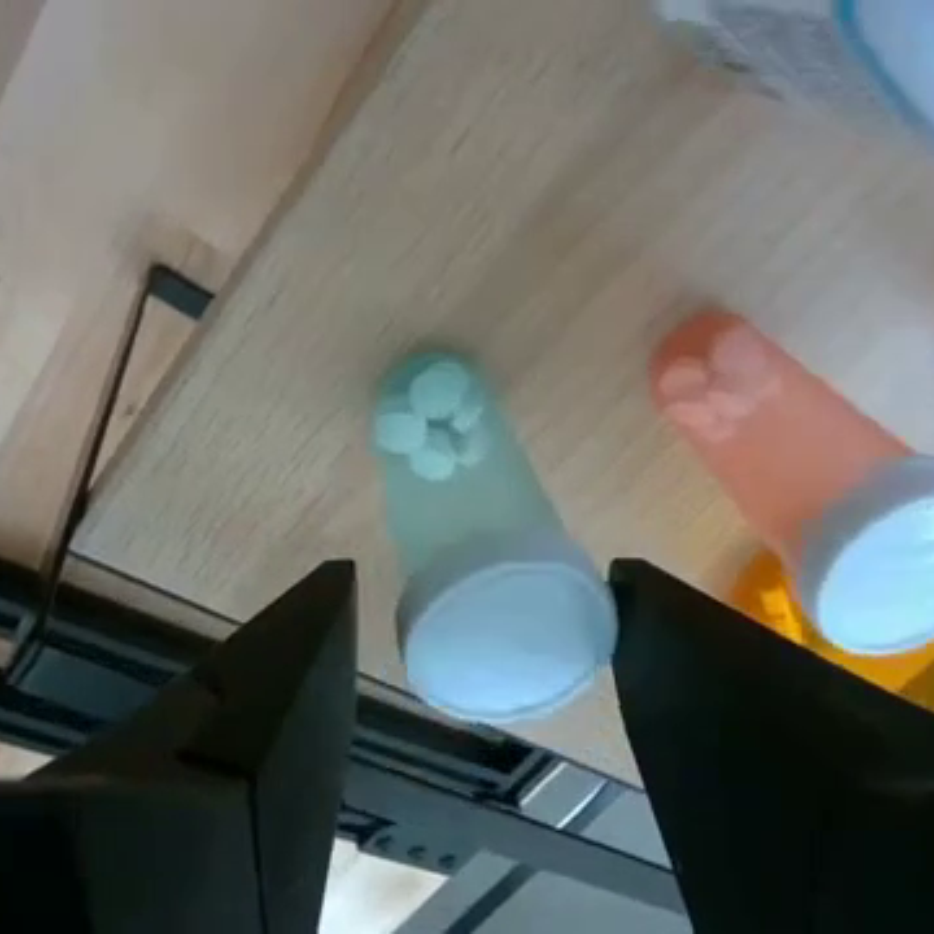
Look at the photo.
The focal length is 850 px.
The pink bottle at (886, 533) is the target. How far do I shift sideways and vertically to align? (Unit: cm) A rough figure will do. right by 5, then up by 1
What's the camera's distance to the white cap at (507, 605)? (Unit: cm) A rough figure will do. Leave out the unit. 10
